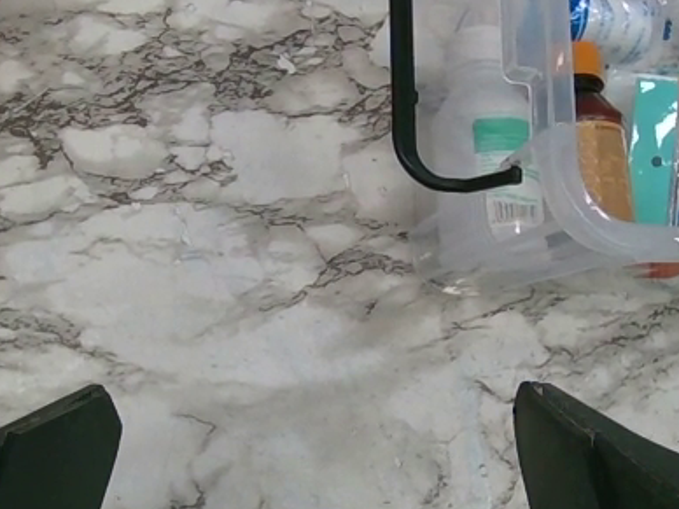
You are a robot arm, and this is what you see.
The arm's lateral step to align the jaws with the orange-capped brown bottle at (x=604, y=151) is 11.7 cm right.
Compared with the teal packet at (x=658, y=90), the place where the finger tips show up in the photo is lower.
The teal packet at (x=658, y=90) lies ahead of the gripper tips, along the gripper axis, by 19.4 cm.
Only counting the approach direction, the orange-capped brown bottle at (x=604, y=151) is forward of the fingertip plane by 15.6 cm.
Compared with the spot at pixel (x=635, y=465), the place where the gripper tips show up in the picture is higher.
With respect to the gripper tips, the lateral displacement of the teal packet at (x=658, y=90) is 15.1 cm right.
